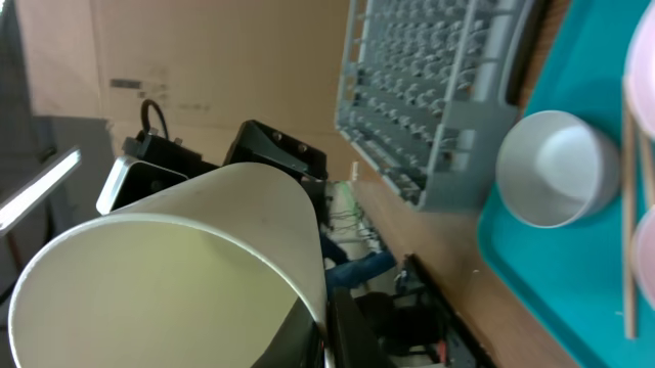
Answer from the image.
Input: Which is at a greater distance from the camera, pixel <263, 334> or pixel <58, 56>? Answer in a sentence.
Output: Comparing pixel <263, 334> with pixel <58, 56>, the object at greater depth is pixel <58, 56>.
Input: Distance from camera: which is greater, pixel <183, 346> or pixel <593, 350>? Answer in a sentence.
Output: Seen from the camera, of pixel <183, 346> and pixel <593, 350> the further one is pixel <593, 350>.
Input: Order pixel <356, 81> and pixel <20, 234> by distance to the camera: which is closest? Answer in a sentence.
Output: When pixel <356, 81> and pixel <20, 234> are compared by distance to the camera, the closer is pixel <356, 81>.
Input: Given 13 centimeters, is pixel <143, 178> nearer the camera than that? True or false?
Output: False
